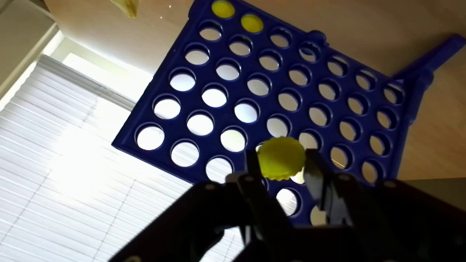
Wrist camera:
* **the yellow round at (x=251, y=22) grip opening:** 2.4 centimeters
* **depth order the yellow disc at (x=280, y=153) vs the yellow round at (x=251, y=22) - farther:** the yellow round
